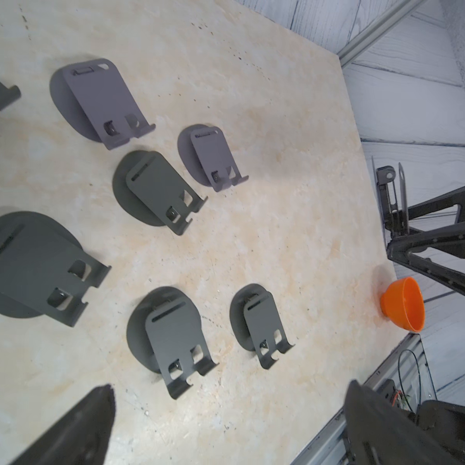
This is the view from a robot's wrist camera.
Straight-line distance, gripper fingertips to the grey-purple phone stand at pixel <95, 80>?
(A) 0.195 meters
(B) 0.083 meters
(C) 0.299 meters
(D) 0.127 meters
(C)
